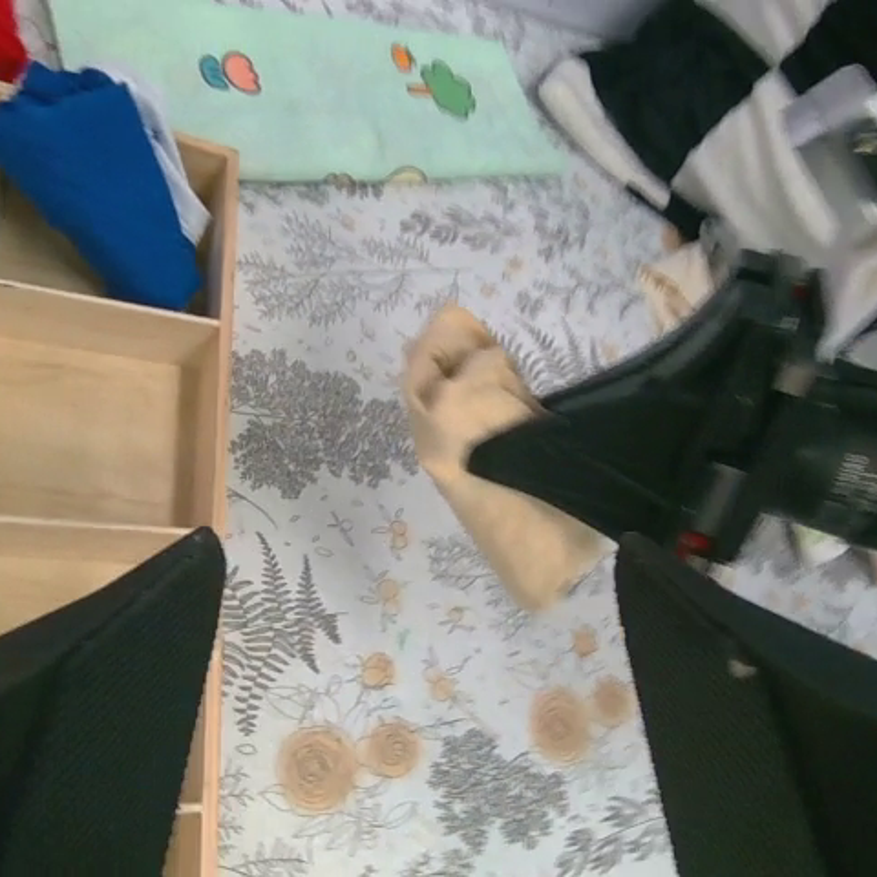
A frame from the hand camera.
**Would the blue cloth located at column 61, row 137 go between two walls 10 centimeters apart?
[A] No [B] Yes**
[B]

